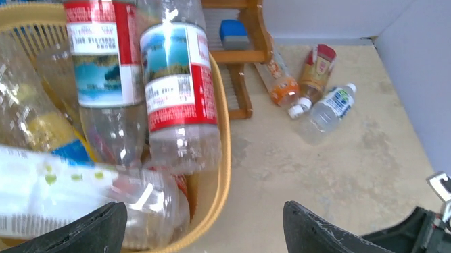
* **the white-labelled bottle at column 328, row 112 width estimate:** 6.6 cm
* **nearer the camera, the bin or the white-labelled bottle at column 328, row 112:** the bin
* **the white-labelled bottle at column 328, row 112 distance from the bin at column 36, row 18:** 55.8 cm
